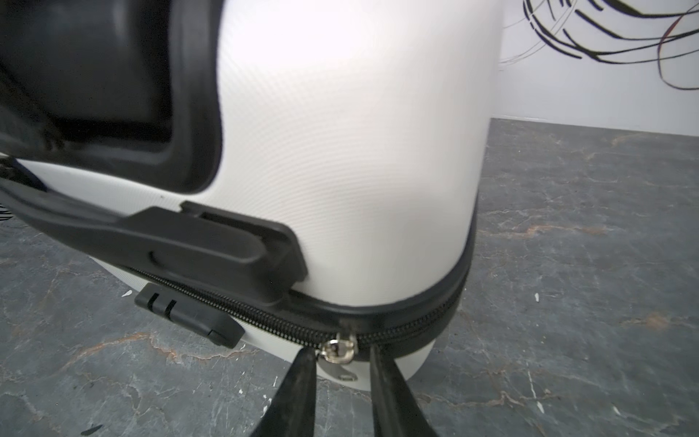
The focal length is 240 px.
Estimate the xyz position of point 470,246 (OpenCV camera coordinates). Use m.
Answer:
(0.053, 0.011, 0.102)

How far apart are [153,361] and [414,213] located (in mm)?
284

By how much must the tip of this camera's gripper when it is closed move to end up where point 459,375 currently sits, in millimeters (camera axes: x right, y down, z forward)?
(93, 67, 100)

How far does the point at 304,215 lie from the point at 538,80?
1.839 feet

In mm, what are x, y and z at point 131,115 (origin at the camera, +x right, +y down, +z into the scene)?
(-56, -25, 65)

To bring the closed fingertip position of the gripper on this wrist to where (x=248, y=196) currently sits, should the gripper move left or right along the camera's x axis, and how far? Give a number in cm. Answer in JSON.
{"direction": "left", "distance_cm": 2.7}

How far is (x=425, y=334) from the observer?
0.316 ft

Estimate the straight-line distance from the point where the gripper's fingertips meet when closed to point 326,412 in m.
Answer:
0.128

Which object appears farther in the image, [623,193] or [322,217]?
[623,193]

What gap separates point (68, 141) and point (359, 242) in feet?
0.334

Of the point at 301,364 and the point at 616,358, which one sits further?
the point at 616,358

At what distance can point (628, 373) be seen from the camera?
185mm

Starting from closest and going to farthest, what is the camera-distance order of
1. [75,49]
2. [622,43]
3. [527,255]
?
1. [75,49]
2. [527,255]
3. [622,43]

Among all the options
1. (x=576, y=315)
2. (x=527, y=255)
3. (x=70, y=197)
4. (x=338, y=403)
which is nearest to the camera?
(x=70, y=197)

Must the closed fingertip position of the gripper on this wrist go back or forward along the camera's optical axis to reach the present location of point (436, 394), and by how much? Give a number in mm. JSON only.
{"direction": "forward", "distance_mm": 92}

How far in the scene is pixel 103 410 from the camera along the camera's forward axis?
0.205 metres

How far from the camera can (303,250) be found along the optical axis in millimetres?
75

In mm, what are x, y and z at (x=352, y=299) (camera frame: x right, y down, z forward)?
(3, 26, 83)

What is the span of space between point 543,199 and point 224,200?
389 mm

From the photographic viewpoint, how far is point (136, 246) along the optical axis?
0.076 metres

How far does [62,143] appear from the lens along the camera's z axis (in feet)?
0.268

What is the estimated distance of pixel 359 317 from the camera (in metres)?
0.084

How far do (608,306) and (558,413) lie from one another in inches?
4.37

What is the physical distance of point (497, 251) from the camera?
0.272 meters

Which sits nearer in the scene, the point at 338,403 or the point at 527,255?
the point at 338,403

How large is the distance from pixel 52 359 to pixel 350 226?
360 millimetres

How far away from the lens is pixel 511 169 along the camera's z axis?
0.372 m
